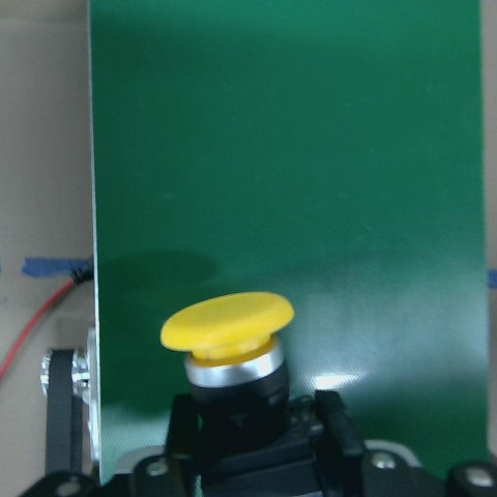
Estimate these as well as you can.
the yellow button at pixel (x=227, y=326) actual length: 40 mm
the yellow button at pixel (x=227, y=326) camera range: 134 mm
